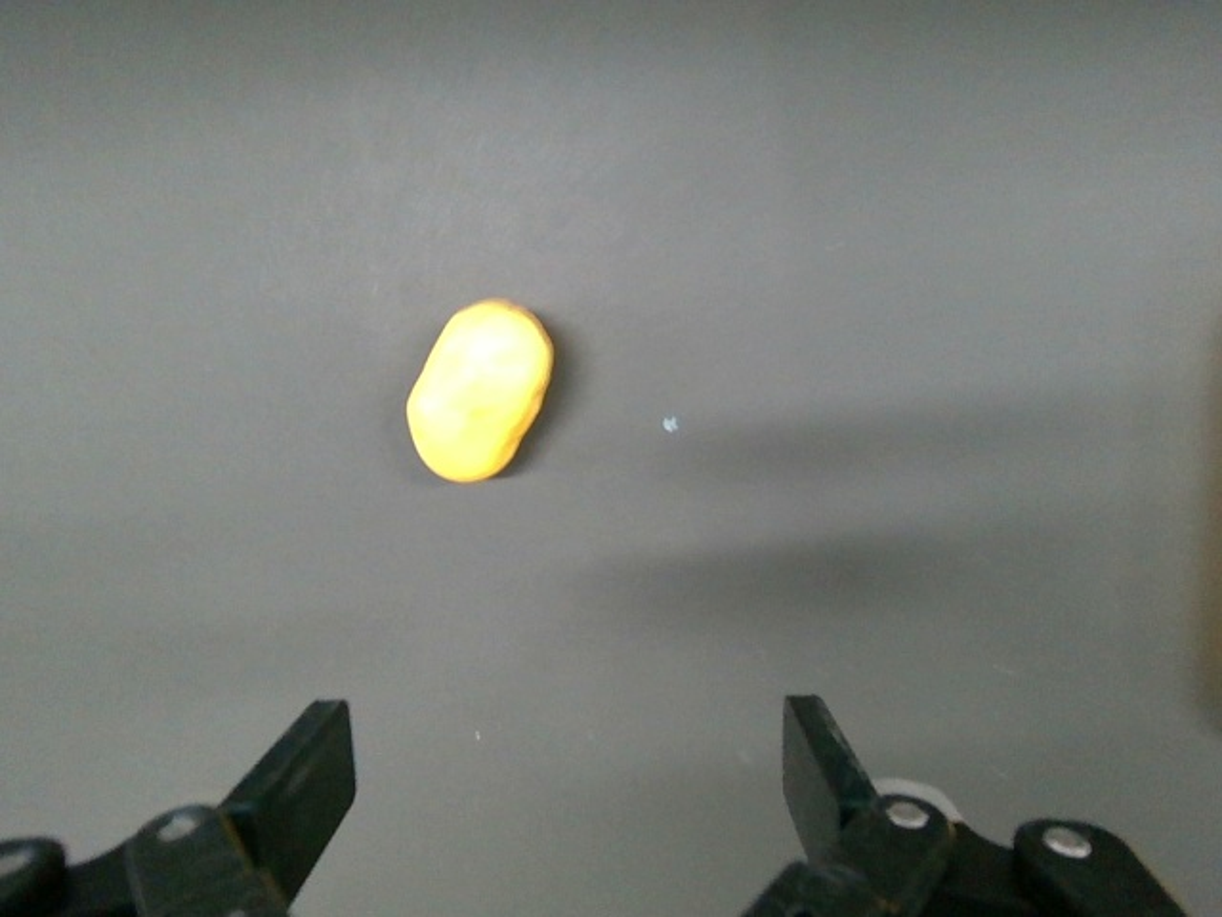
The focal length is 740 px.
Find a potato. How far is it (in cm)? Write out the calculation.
Pixel: (478, 392)
Opposite edges: (438, 474), (521, 308)
Apparent size = √((521 − 438)² + (474 − 308)²) = 186 px
Real size ≈ 9.2 cm
Distance = focal length × real size / apparent size = 740 × 9.2 / 186 = 36.6 cm
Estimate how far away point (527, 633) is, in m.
0.430
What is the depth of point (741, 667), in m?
0.428
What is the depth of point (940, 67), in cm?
35.6
